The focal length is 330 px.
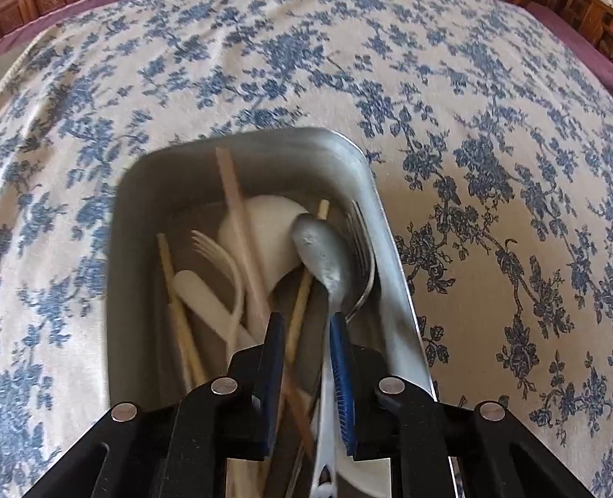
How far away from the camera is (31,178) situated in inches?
8.08

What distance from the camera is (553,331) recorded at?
6.67 inches

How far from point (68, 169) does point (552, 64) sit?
630 millimetres

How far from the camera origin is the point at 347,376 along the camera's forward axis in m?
0.08

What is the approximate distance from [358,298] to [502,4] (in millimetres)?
716

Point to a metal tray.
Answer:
[132, 252]

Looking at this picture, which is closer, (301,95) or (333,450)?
(333,450)

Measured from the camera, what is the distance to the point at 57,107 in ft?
0.80

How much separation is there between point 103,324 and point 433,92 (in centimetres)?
30.4

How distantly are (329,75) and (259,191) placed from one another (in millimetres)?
147

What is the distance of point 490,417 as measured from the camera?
6.3 cm

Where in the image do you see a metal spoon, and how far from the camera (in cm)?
(328,262), 15.9 cm

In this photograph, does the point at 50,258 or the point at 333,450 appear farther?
the point at 50,258

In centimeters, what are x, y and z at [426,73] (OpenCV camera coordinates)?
(11.9, -17.2, 27.6)

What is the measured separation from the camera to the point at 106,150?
21.8 centimetres

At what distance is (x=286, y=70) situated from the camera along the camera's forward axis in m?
0.26

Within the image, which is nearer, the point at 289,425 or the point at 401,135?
the point at 289,425

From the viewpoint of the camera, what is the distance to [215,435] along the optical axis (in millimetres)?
62

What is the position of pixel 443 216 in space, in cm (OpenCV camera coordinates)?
(9.0, -2.1, 20.3)
